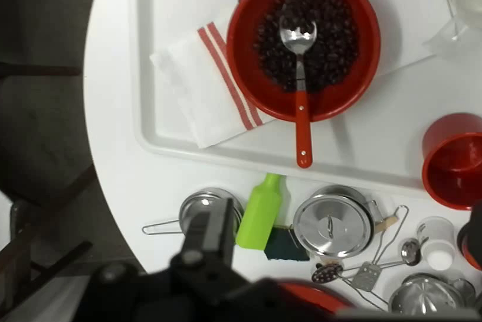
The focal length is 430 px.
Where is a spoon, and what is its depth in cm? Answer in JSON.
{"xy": [301, 97], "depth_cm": 49.1}
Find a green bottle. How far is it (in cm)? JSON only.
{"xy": [261, 212], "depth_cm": 59.7}
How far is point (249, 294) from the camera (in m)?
0.10
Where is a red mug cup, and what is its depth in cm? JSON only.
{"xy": [470, 168], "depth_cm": 51.8}
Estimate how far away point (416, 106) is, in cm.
52.1
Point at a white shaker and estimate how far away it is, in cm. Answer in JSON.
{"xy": [437, 241], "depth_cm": 53.1}
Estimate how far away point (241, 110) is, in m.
0.57
